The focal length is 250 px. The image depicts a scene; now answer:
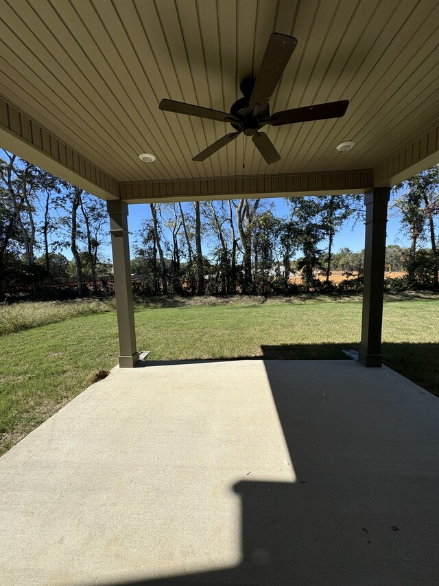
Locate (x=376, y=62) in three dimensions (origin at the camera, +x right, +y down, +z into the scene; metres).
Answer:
(0.95, -1.39, 1.49)

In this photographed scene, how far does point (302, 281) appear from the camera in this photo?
1178 cm

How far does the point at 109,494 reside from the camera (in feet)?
4.92

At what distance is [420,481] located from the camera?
5.07 ft

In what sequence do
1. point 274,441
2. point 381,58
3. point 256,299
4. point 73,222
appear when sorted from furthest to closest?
point 73,222 → point 256,299 → point 274,441 → point 381,58

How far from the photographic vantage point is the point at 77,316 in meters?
8.23

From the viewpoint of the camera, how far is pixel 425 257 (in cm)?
1102

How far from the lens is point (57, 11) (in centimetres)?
118

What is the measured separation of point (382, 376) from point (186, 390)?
240cm

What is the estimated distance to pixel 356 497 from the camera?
1447 mm

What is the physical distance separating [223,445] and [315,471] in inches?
25.8

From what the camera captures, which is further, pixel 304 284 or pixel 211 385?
pixel 304 284

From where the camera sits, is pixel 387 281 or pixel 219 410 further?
pixel 387 281

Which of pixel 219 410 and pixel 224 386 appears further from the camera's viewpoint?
pixel 224 386

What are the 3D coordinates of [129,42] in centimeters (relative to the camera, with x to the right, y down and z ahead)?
(-49, -136, 134)

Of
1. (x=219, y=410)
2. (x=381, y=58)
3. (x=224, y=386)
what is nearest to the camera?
(x=381, y=58)

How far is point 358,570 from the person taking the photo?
1088mm

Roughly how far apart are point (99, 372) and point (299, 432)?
2557 mm

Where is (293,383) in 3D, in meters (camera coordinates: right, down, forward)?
(0.88, 1.07, 2.93)

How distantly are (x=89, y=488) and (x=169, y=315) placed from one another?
20.9 ft

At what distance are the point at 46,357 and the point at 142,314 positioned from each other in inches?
169

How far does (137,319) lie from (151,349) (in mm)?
3055

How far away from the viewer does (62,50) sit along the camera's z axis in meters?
1.38
